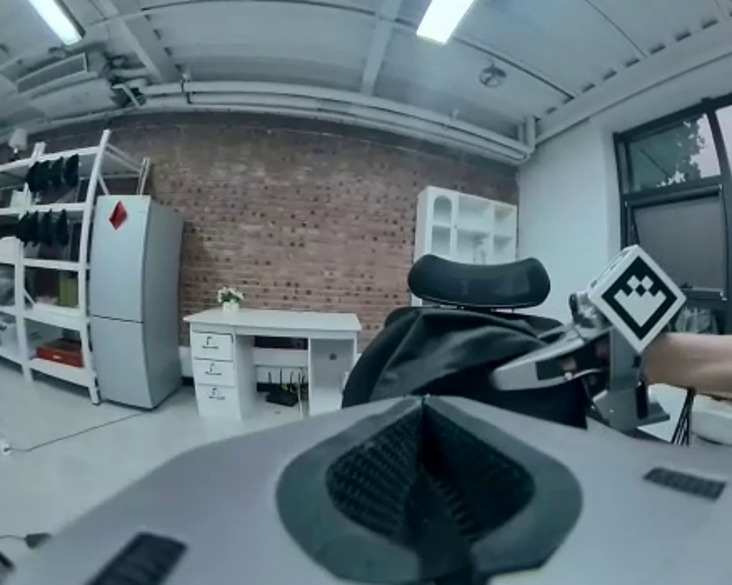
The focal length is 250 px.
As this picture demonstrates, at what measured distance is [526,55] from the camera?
3.754 ft

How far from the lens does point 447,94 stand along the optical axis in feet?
5.941

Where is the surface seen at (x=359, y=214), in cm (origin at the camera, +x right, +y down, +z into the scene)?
(-7.0, -68.6, 216.3)

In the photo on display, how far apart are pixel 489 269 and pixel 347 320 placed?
4.751 feet

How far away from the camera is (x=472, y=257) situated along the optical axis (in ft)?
7.157

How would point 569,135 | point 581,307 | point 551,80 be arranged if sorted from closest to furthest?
point 581,307
point 551,80
point 569,135

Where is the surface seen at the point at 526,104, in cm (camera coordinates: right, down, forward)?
(140.8, -176.4, 165.6)

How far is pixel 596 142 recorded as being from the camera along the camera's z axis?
4.348 ft

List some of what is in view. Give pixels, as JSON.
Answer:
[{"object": "bag", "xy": [442, 354]}]

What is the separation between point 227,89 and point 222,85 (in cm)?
5.0

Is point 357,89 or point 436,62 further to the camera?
point 357,89

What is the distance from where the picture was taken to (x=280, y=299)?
2142 mm

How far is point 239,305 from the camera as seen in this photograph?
2097 mm

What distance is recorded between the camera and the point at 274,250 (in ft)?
6.890

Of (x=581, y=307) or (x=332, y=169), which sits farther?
(x=332, y=169)

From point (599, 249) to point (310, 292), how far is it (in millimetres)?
2403

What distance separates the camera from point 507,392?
20.3 centimetres

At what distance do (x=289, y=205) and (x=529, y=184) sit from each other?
7.843ft
